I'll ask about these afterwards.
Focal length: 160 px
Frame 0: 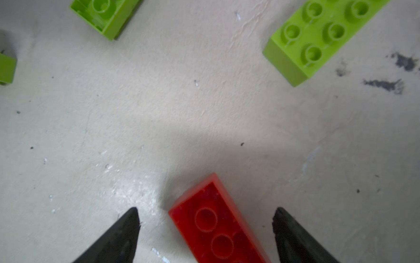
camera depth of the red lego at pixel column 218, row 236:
8.6cm
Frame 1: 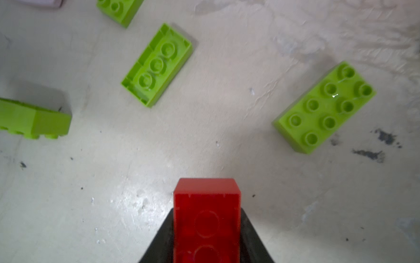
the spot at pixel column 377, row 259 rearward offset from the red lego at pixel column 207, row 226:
5.7cm
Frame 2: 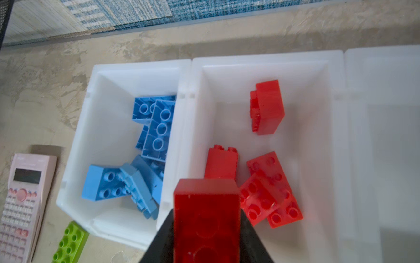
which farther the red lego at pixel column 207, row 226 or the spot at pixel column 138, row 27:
the spot at pixel column 138, row 27
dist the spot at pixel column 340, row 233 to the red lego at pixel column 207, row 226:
8.7cm
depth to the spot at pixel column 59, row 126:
28.3cm
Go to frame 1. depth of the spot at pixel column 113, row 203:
14.9cm
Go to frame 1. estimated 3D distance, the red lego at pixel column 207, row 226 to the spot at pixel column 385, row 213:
15.3cm
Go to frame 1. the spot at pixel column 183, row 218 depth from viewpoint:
7.3cm
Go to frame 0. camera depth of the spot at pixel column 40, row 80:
12.2cm
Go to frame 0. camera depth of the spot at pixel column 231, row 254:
8.5cm
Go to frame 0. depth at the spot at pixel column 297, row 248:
7.4cm
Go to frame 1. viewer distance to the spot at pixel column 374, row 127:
13.4cm
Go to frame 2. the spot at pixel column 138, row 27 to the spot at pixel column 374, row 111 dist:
38.8cm
